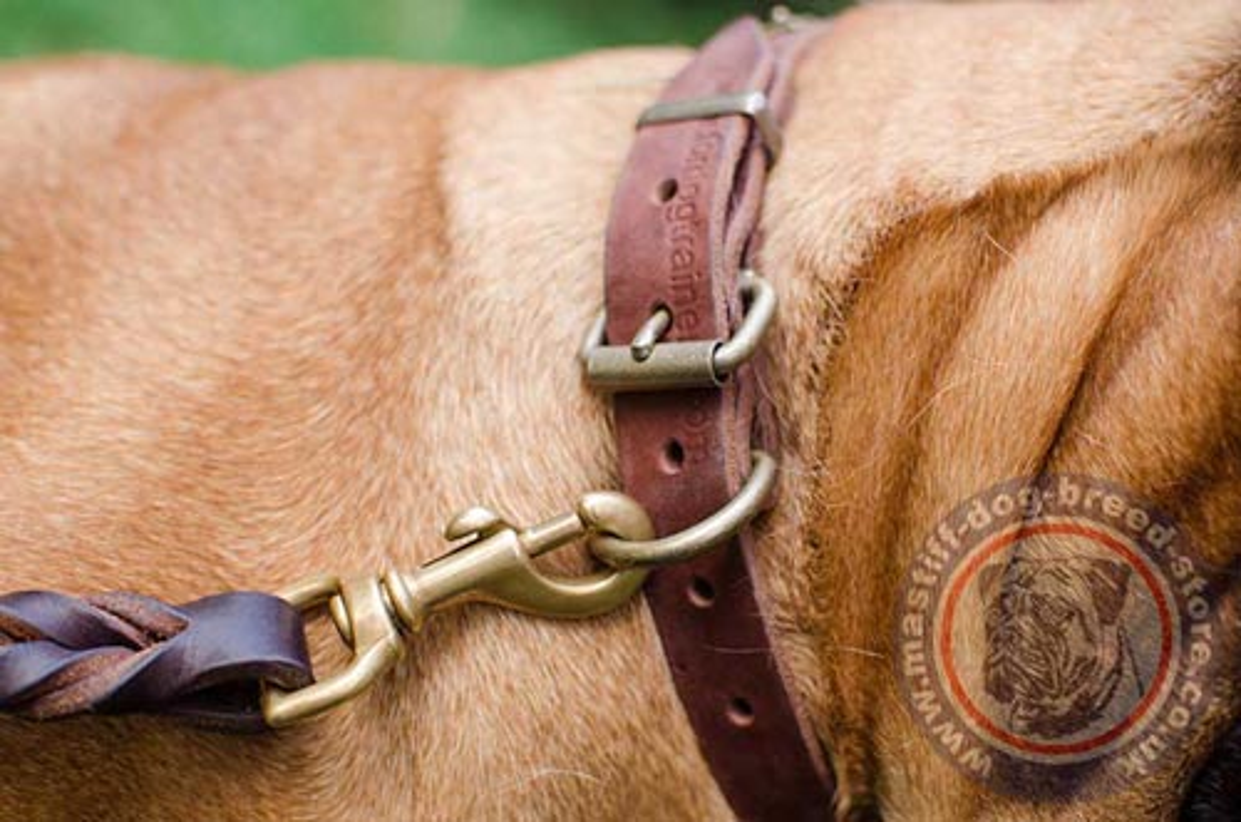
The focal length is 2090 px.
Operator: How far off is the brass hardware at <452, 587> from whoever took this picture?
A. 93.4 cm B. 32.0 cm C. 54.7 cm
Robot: C
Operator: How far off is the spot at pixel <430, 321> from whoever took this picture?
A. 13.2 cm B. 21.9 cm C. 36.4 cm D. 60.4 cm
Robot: D
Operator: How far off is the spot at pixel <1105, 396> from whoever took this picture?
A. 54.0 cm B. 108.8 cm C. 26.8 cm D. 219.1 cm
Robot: A
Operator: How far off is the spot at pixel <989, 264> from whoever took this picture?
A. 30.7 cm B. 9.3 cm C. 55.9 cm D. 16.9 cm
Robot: C
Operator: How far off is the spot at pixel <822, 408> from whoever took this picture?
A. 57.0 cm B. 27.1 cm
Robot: A
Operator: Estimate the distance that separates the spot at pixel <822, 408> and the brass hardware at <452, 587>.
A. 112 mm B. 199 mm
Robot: A
